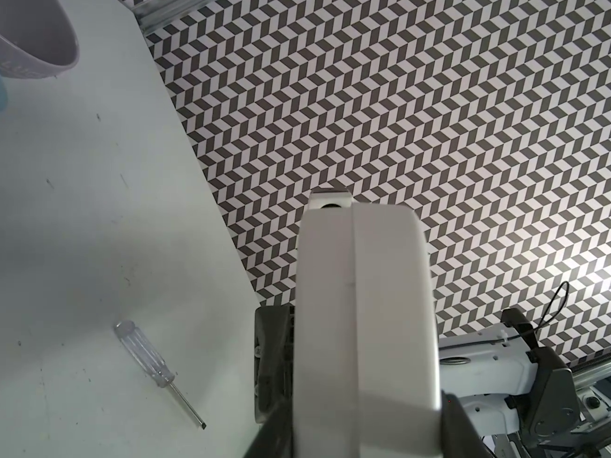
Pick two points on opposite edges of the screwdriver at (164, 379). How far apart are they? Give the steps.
True size: about 15.6 cm
Opposite edges: (119, 321), (203, 429)
Apparent size = sqrt((203 - 119)^2 + (429 - 321)^2) = 137 px
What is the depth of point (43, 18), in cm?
30.2
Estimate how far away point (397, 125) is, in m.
0.659
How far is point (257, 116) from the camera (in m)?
0.670
